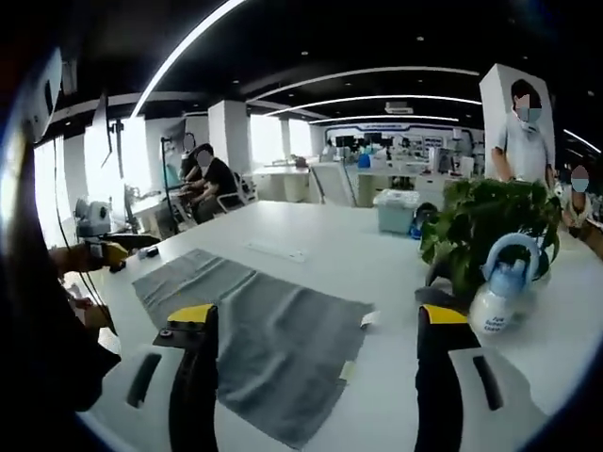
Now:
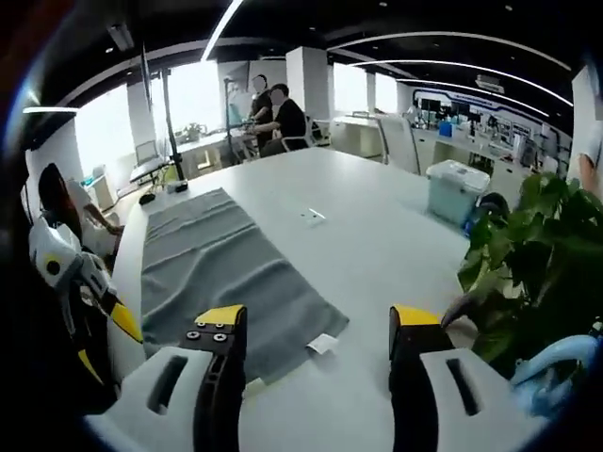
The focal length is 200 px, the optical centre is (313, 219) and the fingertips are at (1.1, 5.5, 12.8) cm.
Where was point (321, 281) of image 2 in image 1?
[339, 291]
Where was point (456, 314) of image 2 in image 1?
[432, 277]
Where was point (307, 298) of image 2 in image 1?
[339, 303]
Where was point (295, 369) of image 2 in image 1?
[362, 343]
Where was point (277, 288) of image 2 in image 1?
[313, 305]
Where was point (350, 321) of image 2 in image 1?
[375, 303]
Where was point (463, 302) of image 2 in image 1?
[433, 268]
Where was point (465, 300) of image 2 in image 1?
[434, 266]
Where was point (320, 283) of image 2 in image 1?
[339, 293]
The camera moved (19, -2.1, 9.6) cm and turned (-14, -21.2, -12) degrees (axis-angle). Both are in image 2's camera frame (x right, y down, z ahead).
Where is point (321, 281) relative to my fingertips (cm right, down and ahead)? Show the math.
In image 1: (339, 291)
Lens distortion: small
With the camera's turn undone = (339, 291) rotated by (14, 21.2, 12) degrees = (405, 256)
Shift in x = 405 − 321 = 84 px
Pixels from centre = 405 − 313 = 92 px
Depth = (focal length × move right − pixels from centre × move ahead) / shift = (200 × 19 − 92 × 9.6) / 84 = (3800 − 883.2) / 84 = 2916.8 / 84 = 34.7 cm
Right of the camera ≈ 1.5 cm
Down from the camera ≈ 11.1 cm
Offset = (right, down, depth) − fingertips = (1.5, 11.1, 34.7) − (1.1, 5.5, 12.8) = (0.4, 5.6, 21.9) cm
Between the fingers? no
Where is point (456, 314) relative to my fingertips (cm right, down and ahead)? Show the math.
In image 1: (432, 277)
Lens distortion: too large to triangulate
Estimated depth ≈ 22.6 cm
Right of the camera ≈ 22.4 cm
Down from the camera ≈ 14.8 cm
Offset = (right, down, depth) − fingertips = (22.4, 14.8, 22.6) − (1.1, 5.5, 12.8) = (21.3, 9.3, 9.8) cm
Between the fingers? no
